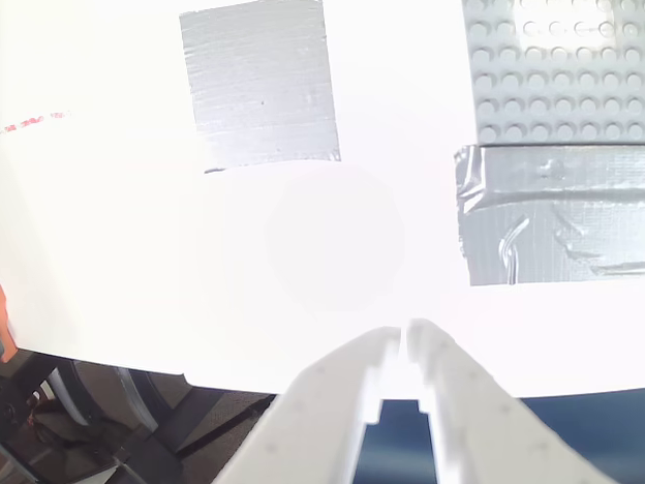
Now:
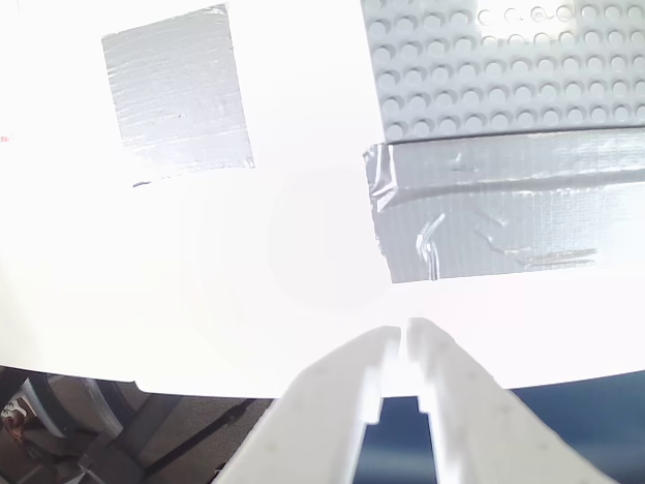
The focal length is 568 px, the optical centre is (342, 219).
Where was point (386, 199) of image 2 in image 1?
[473, 201]
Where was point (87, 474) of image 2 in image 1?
[121, 467]
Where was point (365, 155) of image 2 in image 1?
[456, 156]
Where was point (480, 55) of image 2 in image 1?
[575, 65]
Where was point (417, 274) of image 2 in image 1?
[495, 278]
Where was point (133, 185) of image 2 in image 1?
[205, 171]
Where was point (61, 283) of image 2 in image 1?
[111, 270]
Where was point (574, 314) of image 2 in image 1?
[637, 324]
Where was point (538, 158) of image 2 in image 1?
[620, 170]
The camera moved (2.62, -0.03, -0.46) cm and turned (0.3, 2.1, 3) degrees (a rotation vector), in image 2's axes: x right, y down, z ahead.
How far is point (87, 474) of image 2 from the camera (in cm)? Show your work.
Match in image 1: (121, 467)
Lens distortion: too large to triangulate
Depth by eye: about 29.6 cm
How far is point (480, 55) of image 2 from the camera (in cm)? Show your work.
Match in image 1: (575, 65)
Lens distortion: too large to triangulate
Depth by eye: about 19.3 cm
